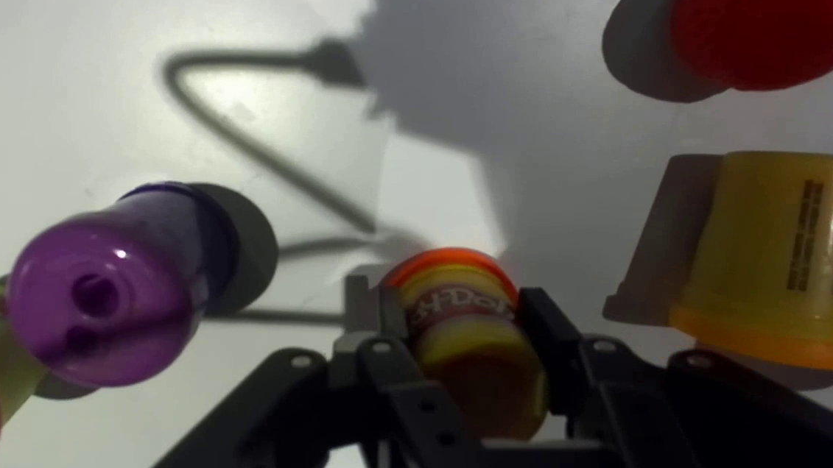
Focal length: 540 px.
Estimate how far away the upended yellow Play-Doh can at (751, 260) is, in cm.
15.1
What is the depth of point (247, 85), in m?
0.170
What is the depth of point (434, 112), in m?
0.172
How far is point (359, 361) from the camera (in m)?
0.122
